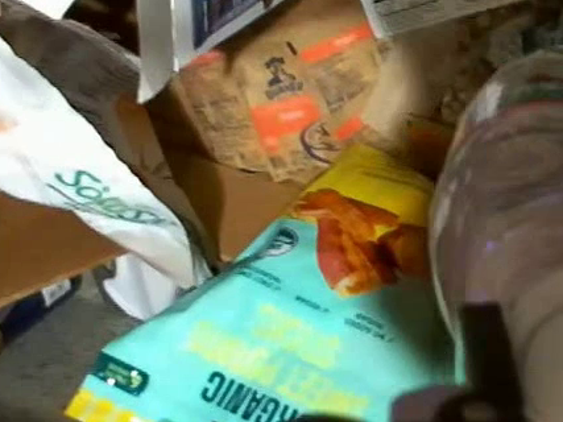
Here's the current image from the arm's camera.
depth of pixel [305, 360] 25.6 inches
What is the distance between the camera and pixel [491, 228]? 7.7 inches
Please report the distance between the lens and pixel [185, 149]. 36.9 inches
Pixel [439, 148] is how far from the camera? 30.6 inches
